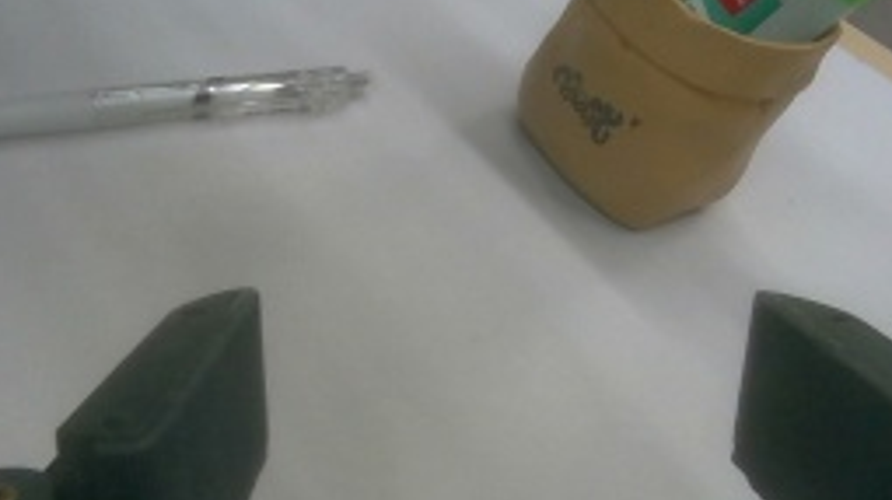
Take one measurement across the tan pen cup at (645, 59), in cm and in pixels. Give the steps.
Physical size ≈ 7.4 cm
Edge pixels: (569, 4), (756, 139)
Size in the image = sqrt((756 - 569)^2 + (139 - 4)^2) = 231 px
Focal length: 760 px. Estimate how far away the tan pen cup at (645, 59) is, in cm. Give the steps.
Depth = focal length * physical size / size in the image = 760 * 7.4 / 231 = 24.3 cm
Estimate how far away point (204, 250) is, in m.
0.213
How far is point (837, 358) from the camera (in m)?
0.082
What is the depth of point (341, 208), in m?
0.236
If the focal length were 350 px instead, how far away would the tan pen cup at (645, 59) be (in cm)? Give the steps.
Depth = focal length * physical size / size in the image = 350 * 7.4 / 231 = 11.2 cm
